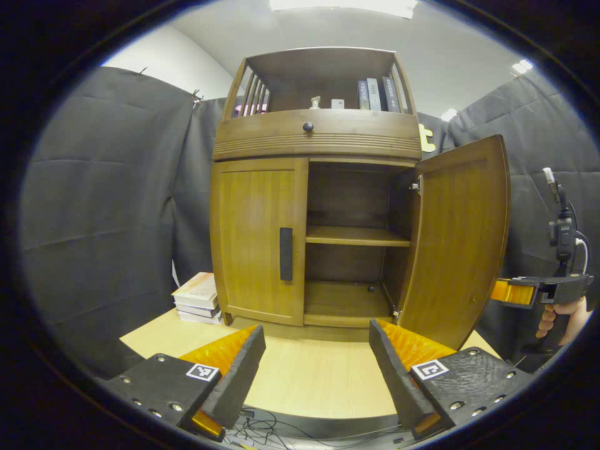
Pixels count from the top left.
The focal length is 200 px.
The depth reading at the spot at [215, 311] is 65.1 cm.
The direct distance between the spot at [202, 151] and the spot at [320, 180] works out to 81.4 cm.
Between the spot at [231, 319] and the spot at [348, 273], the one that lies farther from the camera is the spot at [348, 273].
